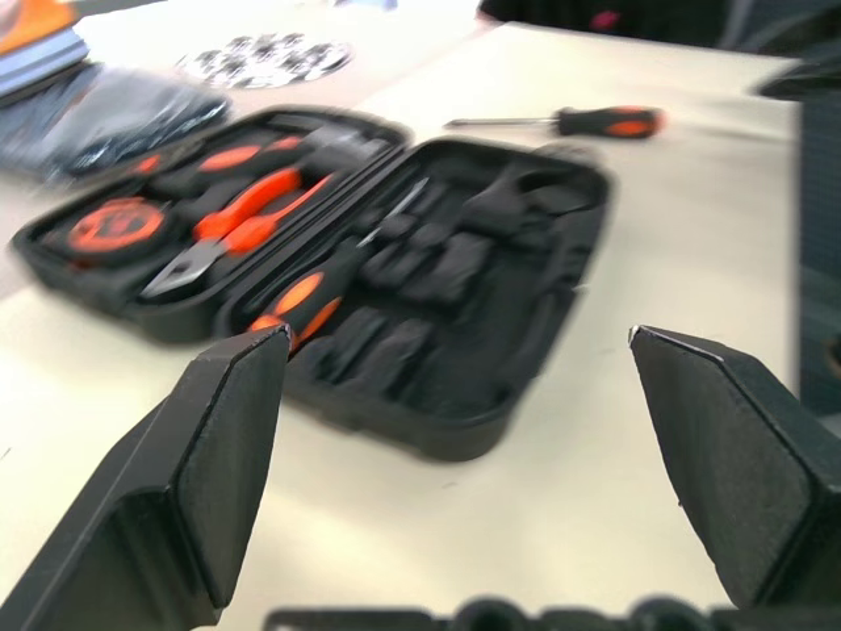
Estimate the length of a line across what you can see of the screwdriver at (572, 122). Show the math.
True size ≈ 18.3 cm
Edge pixels: (448, 122), (664, 122)
Size in the image = 664 − 448 = 216 px
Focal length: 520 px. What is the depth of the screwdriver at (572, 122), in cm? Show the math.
Depth = focal length × true size / size in the image = 520 × 18.3 / 216 = 44.1 cm
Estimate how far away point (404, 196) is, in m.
0.326
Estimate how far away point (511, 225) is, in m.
0.298
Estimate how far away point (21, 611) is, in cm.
5.0
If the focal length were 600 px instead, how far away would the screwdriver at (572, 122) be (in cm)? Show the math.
Depth = focal length × true size / size in the image = 600 × 18.3 / 216 = 50.8 cm
